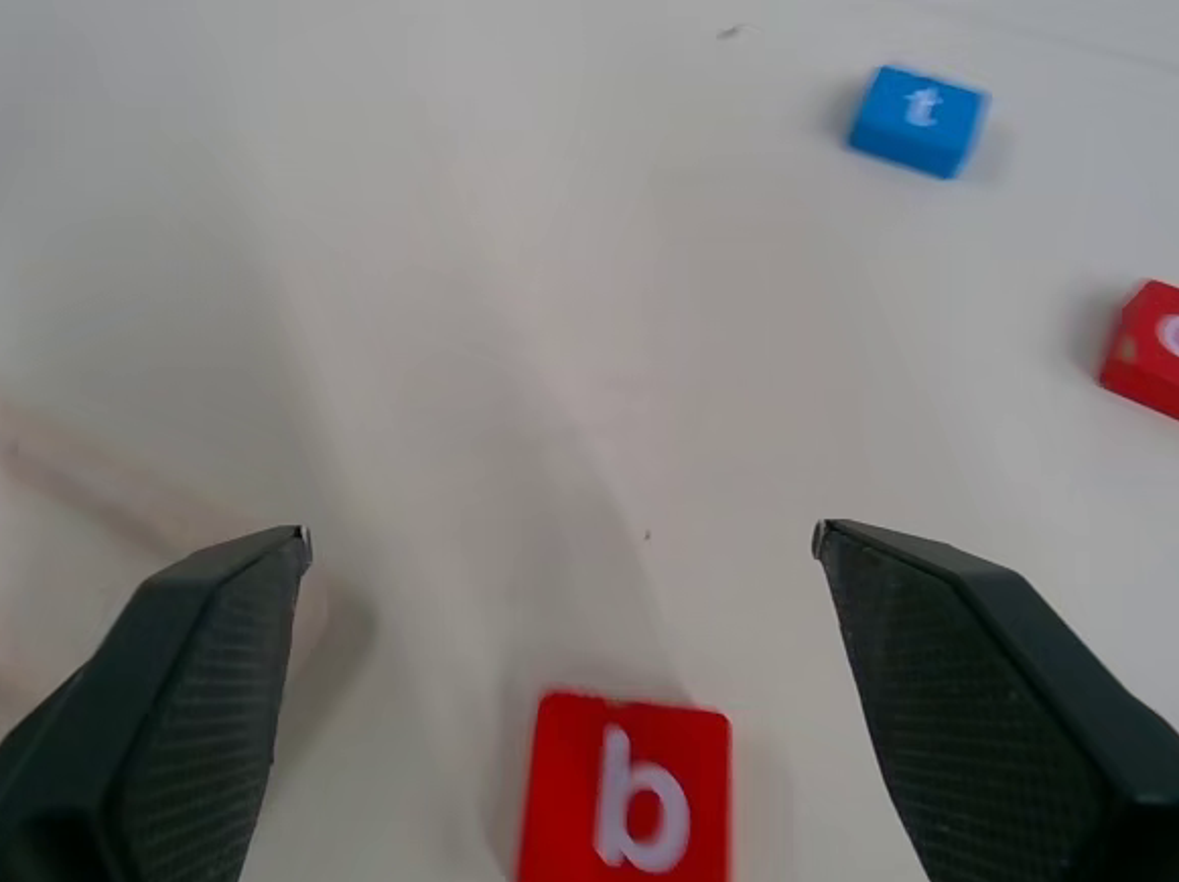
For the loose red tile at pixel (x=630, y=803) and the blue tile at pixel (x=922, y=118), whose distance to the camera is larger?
the blue tile
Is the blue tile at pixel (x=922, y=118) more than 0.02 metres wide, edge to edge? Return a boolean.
true
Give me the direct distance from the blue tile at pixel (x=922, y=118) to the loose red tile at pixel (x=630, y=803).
roughly 0.187 metres
